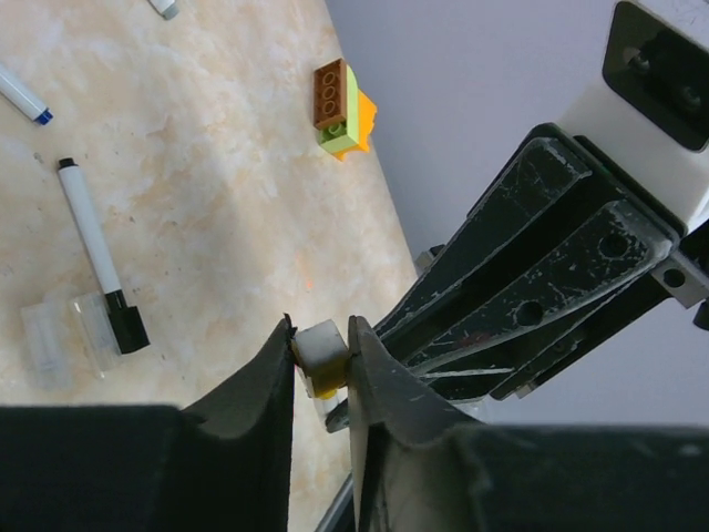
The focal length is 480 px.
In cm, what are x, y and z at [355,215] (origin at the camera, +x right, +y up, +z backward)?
(0.0, 5.1, -48.8)

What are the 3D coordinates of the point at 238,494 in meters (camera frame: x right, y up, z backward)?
(-0.013, -0.025, -0.052)

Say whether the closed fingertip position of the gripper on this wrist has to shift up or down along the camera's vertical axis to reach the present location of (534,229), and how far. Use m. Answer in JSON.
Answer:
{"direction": "up", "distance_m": 0.032}

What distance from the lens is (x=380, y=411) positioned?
0.258 ft

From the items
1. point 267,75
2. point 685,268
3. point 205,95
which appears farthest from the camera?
point 267,75

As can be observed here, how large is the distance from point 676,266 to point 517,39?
43.1cm

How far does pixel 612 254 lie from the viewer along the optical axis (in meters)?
0.153

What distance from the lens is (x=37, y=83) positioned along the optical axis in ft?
0.761

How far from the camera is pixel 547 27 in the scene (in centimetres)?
49.7

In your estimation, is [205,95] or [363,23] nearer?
[205,95]

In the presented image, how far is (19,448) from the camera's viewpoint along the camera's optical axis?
0.104 ft

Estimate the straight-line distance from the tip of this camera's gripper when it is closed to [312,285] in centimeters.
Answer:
25.9

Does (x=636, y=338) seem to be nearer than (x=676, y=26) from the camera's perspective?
No

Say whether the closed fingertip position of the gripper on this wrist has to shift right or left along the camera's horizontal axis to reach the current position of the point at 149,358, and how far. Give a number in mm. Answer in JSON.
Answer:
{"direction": "left", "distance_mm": 106}

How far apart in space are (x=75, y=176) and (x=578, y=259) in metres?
0.230

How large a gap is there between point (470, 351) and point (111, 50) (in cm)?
26.4

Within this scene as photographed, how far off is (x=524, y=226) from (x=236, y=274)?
8.52 inches

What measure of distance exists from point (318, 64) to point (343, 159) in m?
0.097

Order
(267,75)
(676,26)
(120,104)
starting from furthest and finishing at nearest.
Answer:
1. (267,75)
2. (120,104)
3. (676,26)

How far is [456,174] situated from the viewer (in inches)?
23.28

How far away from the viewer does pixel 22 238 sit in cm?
21.4

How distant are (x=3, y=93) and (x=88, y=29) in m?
0.073

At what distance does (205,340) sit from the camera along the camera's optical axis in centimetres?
29.7

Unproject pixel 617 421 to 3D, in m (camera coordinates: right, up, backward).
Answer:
(0.335, -0.199, -0.629)

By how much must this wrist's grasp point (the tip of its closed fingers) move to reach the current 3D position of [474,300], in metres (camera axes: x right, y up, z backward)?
(0.052, 0.007, -0.026)

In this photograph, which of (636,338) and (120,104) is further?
(636,338)

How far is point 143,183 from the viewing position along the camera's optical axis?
27.7 cm
